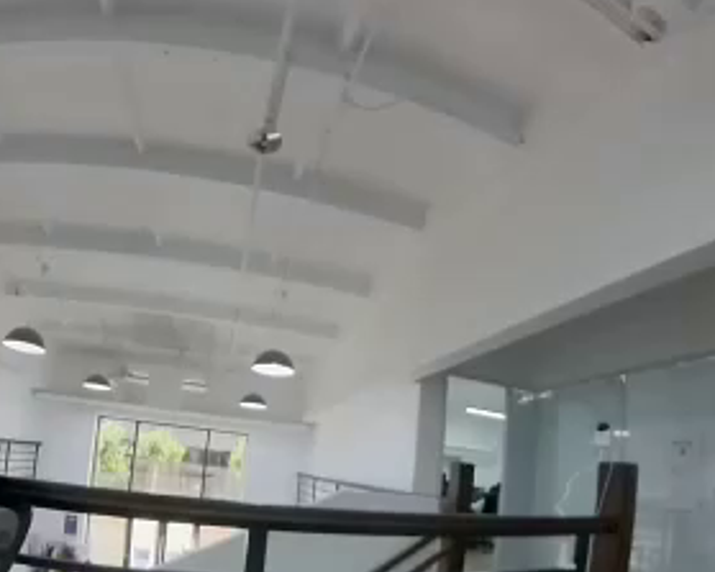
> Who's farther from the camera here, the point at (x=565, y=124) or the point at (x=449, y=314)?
That would be the point at (x=449, y=314).
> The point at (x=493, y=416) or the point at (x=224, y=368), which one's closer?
Closer: the point at (x=493, y=416)
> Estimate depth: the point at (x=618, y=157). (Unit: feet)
Close to 6.5 feet.
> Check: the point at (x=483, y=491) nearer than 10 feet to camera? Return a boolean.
False
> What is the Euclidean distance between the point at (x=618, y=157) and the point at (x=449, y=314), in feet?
My estimate is 5.7 feet.
